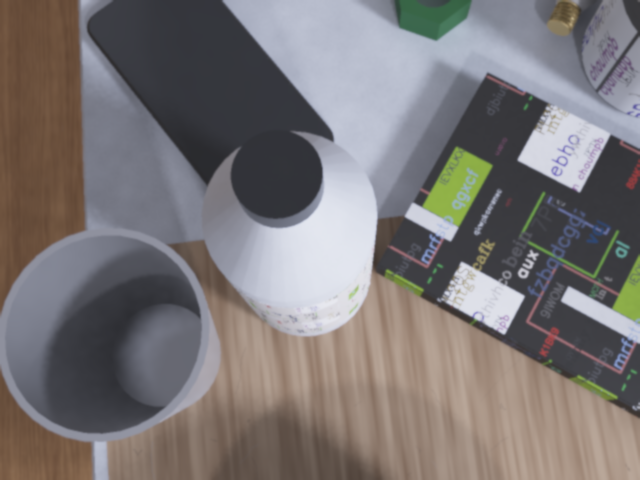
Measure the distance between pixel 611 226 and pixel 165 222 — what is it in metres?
0.231

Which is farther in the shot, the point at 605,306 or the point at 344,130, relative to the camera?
the point at 344,130

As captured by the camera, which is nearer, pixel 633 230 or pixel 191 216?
pixel 633 230

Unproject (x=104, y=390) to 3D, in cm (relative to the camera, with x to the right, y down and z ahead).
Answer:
(-10.3, 7.2, 39.5)

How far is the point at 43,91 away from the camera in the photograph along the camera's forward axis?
55.23 inches

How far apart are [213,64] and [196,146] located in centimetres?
4.8

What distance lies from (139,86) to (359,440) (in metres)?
0.223

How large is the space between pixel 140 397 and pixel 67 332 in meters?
0.063

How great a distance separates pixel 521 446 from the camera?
0.410m

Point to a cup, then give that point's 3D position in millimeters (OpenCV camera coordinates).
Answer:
[107,336], at (-107, 49, 415)

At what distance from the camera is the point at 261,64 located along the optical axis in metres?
0.452

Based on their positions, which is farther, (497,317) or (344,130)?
(344,130)

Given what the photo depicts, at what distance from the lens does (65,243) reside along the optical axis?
1.082 feet

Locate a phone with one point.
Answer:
(200, 76)

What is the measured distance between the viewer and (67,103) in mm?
1396

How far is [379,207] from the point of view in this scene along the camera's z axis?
1.443ft

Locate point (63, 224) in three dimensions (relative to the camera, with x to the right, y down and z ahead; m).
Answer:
(-0.420, -0.025, 1.349)

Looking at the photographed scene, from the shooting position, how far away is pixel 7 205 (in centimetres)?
136.0

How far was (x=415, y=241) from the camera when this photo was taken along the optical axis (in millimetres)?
416
